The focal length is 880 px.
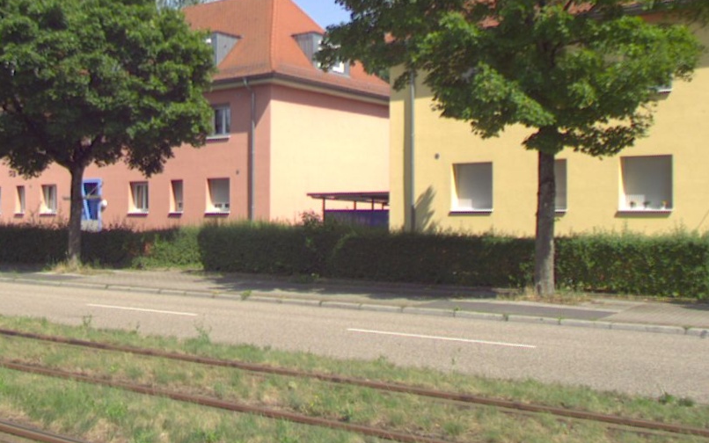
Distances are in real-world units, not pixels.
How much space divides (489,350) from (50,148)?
1903cm

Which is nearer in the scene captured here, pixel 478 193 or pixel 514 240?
pixel 514 240

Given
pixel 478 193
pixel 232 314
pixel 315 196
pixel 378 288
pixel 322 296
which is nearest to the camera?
pixel 232 314

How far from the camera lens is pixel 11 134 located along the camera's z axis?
82.8 ft

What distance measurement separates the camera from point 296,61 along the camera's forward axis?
115 feet

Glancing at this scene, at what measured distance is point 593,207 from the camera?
23897mm

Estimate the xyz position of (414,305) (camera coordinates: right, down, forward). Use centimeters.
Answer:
(113, 162, 1794)

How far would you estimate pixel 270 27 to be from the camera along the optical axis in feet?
116

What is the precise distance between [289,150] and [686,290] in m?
17.4

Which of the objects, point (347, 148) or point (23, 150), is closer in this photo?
point (23, 150)

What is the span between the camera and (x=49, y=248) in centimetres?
2959

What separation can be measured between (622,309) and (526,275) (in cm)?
345

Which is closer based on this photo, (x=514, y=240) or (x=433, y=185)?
(x=514, y=240)

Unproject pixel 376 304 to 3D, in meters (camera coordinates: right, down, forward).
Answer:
(0.39, 1.63, 18.13)

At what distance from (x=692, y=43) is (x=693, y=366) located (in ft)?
28.8

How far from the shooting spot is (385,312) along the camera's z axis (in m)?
17.7

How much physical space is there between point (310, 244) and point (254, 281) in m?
1.91

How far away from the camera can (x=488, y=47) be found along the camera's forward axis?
17754 millimetres

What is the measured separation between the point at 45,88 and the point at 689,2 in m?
16.0

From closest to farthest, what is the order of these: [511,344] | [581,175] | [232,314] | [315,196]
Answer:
1. [511,344]
2. [232,314]
3. [581,175]
4. [315,196]

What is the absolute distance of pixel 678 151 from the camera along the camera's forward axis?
2289 centimetres

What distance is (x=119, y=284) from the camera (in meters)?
23.1

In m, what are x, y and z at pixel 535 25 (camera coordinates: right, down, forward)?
(3.57, -3.91, 18.73)
